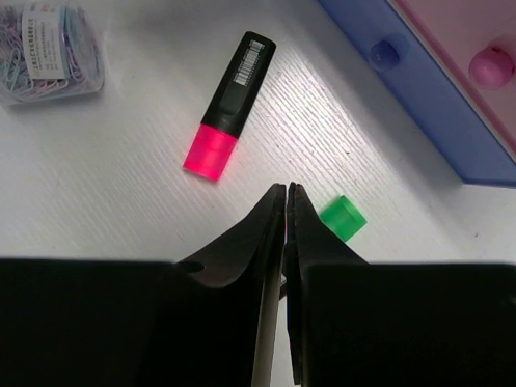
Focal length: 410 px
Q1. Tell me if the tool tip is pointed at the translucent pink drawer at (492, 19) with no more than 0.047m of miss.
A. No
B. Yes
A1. A. No

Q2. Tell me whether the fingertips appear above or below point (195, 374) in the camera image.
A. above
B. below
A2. A. above

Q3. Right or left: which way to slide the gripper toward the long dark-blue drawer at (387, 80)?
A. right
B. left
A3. A. right

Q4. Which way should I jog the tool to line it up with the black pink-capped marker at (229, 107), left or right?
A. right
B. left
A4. B. left

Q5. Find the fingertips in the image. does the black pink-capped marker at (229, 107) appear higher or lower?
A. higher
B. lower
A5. A. higher

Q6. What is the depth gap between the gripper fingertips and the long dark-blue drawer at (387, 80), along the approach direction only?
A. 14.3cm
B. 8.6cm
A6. A. 14.3cm

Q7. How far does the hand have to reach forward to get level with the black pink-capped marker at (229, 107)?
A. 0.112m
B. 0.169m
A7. A. 0.112m

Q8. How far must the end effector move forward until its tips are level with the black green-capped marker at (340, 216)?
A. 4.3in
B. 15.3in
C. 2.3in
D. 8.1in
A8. C. 2.3in

